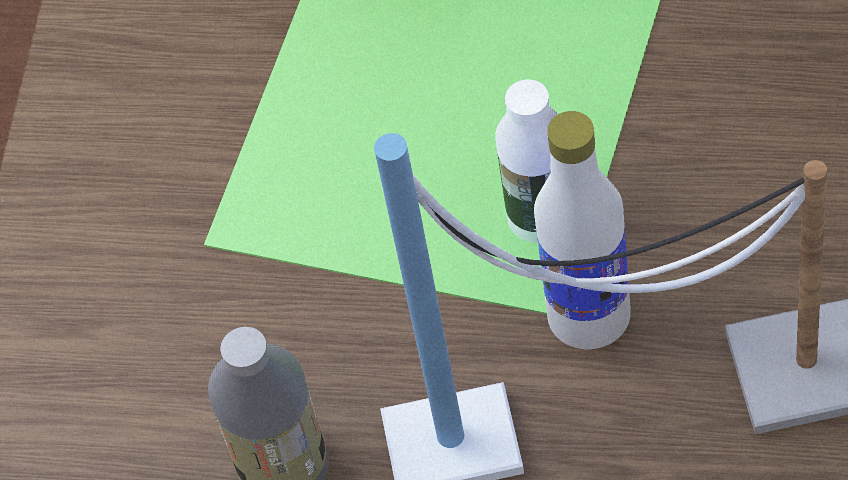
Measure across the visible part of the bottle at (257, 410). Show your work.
Physical size ≈ 6.3 cm
Edges: (218, 422), (309, 395)
Apparent size = √((309 - 218)² + (422 - 395)²) = 95 px
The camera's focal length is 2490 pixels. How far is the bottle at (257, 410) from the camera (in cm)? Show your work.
Distance from the camera = focal length · physical size / apparent size = 2490 · 6.3 / 95 = 165.1 cm
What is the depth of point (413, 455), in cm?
173.0
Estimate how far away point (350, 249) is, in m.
1.84
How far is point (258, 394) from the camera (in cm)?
162.7
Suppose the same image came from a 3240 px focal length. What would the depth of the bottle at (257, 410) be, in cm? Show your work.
Distance from the camera = focal length · physical size / apparent size = 3240 · 6.3 / 95 = 214.9 cm
